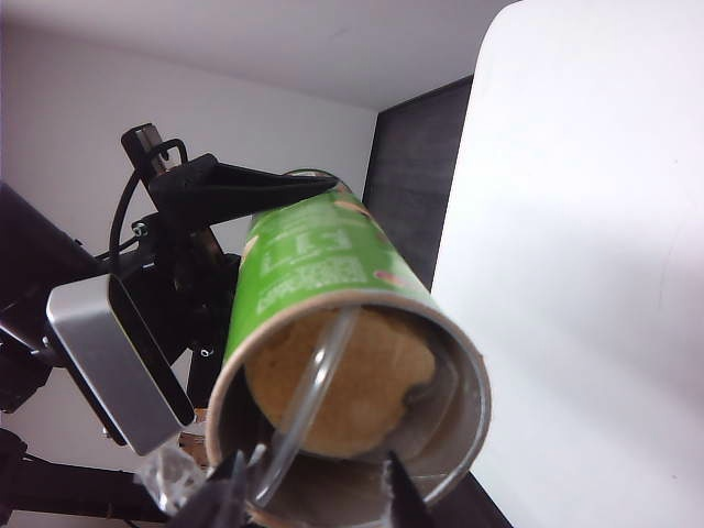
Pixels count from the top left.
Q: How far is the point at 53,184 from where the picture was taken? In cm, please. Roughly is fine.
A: 230
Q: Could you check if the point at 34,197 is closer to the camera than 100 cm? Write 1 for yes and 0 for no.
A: 0
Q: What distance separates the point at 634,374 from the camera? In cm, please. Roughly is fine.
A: 31
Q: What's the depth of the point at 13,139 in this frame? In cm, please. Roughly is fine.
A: 221
